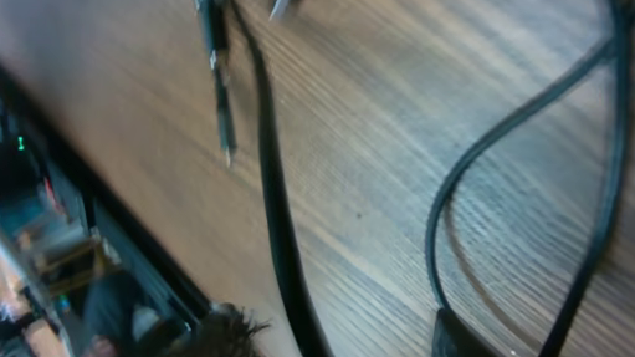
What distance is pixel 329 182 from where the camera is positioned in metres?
0.207

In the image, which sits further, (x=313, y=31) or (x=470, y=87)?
(x=313, y=31)

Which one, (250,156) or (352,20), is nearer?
(352,20)

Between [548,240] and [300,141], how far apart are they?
123 millimetres

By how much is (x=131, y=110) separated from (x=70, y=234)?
0.258 m

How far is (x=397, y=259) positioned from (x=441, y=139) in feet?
0.230

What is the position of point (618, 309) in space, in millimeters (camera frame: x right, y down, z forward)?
(105, 45, 132)

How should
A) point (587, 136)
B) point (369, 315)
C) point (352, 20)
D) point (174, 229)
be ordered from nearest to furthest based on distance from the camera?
point (587, 136) < point (352, 20) < point (369, 315) < point (174, 229)

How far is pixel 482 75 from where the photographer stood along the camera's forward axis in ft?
0.437

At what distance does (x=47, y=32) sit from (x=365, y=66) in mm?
360

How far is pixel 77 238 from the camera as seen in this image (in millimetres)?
501

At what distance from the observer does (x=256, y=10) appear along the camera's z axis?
0.193 metres

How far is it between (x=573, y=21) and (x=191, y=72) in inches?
8.16

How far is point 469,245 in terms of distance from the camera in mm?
164

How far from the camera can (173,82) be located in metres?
0.271

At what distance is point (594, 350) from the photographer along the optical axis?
0.144 metres

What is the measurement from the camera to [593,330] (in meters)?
0.141

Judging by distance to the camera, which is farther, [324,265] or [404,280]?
[324,265]

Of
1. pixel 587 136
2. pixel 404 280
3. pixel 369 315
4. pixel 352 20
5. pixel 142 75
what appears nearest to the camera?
pixel 587 136

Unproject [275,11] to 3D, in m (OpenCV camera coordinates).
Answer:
(-0.019, -0.076, 0.185)

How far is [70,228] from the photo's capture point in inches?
19.60

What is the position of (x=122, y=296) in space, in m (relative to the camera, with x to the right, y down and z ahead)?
(-0.212, 0.129, 0.454)

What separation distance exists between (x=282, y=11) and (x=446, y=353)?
156 millimetres
